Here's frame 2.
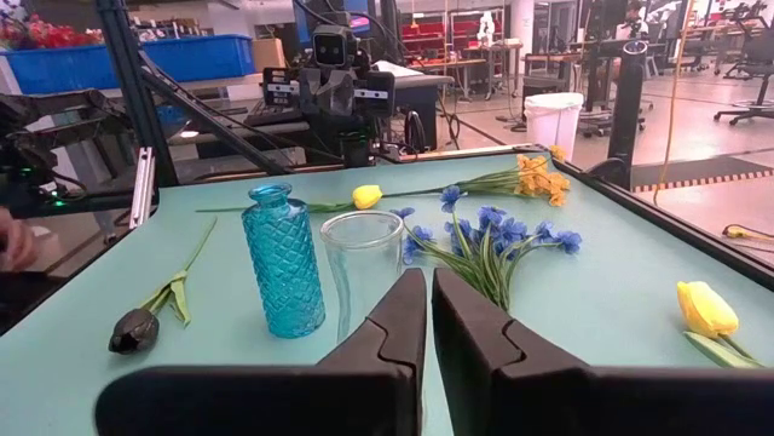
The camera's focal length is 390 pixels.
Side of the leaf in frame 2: right.
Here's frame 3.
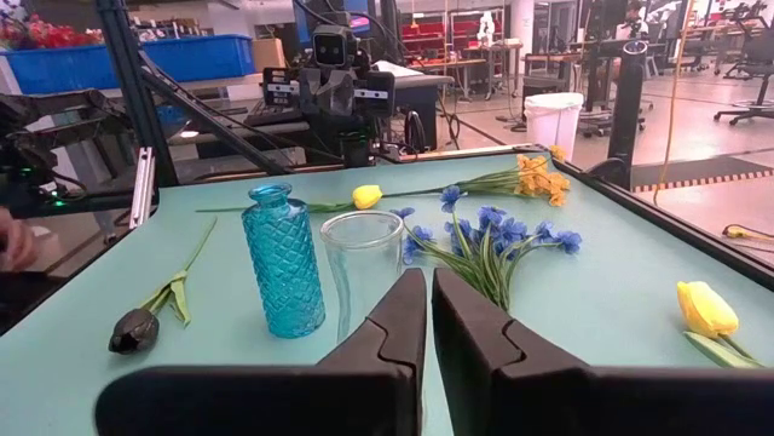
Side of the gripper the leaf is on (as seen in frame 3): right
